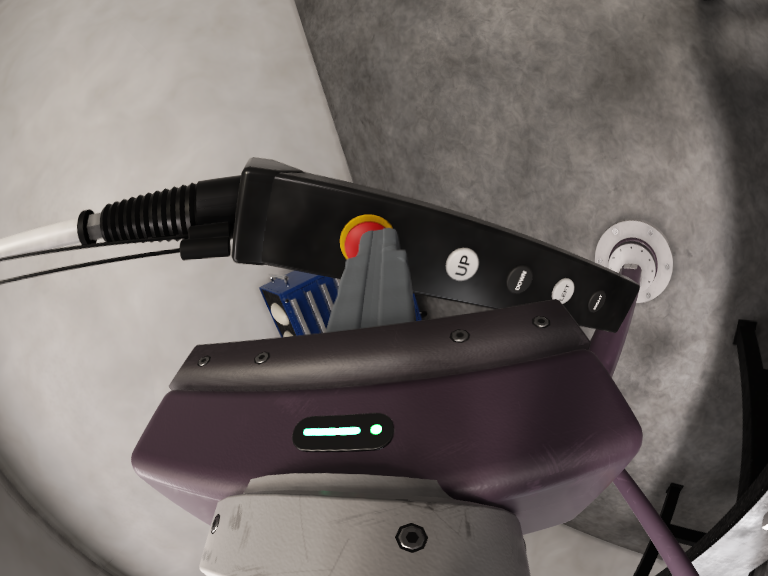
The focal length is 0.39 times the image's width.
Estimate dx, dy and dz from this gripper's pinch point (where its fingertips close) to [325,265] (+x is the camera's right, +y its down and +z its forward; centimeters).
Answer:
(-3.9, 0.9, 2.3)

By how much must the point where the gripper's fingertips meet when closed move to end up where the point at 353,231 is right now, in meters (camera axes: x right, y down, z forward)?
(-0.018, -0.011, 0.005)

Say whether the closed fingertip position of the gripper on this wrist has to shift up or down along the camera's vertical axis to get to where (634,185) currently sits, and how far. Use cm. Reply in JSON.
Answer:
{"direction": "up", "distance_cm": 37.2}

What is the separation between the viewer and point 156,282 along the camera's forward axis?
1473mm

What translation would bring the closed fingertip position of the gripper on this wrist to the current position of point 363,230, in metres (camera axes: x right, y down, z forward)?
(-0.012, -0.011, 0.003)

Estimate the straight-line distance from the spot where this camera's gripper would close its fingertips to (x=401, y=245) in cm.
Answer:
2.8

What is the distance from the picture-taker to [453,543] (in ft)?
0.09

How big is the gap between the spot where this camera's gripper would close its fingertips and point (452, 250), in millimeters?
59

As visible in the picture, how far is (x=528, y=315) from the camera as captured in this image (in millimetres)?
70

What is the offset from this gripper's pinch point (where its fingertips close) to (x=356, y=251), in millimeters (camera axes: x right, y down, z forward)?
(-16, 1, 8)

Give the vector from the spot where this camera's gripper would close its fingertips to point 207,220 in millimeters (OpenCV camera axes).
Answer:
(-131, -26, 13)

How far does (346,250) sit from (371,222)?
24 millimetres

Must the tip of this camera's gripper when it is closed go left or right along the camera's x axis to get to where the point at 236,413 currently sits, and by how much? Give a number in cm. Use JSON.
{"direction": "left", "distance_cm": 3.1}

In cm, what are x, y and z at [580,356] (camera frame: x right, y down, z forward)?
(4.1, 1.4, 5.3)

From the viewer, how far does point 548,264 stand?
23.0cm

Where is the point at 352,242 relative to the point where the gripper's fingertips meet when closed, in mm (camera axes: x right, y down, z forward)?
(-19, -4, 6)

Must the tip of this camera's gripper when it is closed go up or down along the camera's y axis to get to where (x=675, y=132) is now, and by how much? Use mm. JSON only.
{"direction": "up", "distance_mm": 529}

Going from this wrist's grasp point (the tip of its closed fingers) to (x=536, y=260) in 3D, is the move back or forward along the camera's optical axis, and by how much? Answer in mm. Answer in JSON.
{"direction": "forward", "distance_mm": 43}
